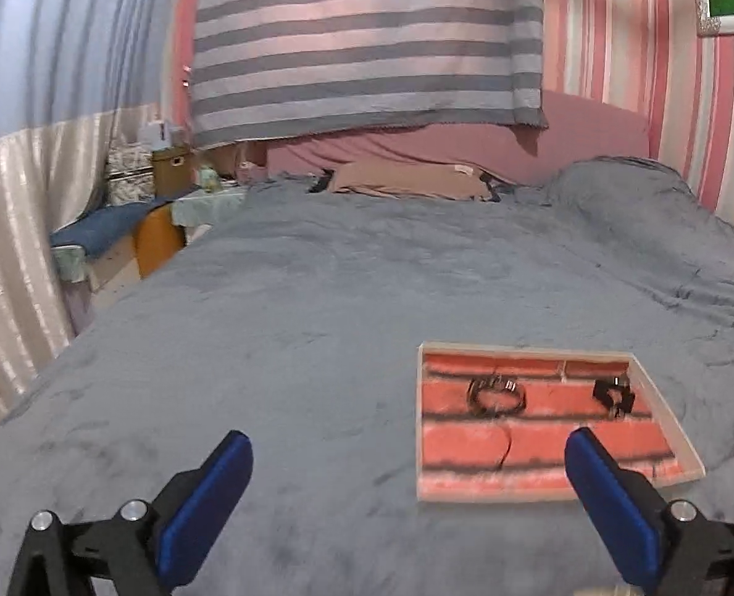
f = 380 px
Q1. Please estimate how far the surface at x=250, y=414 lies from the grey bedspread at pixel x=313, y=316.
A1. 23.9 cm.

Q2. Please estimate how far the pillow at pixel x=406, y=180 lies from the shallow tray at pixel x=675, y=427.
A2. 140.8 cm.

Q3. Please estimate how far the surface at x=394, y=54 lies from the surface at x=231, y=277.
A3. 135.5 cm.

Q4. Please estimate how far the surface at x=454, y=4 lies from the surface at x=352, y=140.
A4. 84.3 cm.

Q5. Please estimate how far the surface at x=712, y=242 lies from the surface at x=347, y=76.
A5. 161.0 cm.

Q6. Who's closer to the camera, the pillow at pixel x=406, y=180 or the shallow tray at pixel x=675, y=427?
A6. The shallow tray.

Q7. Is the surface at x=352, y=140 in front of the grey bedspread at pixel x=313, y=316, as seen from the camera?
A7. No.

